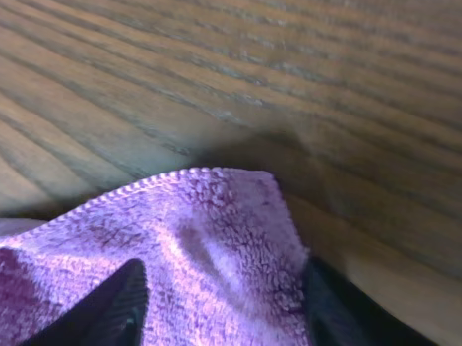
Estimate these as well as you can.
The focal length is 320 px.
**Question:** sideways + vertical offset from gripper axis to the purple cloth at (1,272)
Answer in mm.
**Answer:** 95 left / 29 down

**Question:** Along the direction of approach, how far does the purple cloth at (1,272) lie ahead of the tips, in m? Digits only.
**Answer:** 0.035

